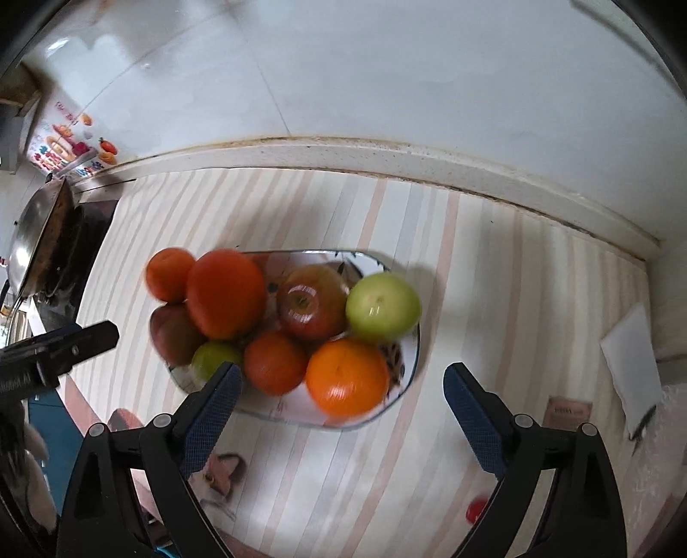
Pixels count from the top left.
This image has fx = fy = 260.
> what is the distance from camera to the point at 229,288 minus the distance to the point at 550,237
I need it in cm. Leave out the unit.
-3.2
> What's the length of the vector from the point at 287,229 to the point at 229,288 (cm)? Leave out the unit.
11.8
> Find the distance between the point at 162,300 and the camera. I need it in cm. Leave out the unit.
22.2
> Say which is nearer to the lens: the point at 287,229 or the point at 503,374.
point at 503,374
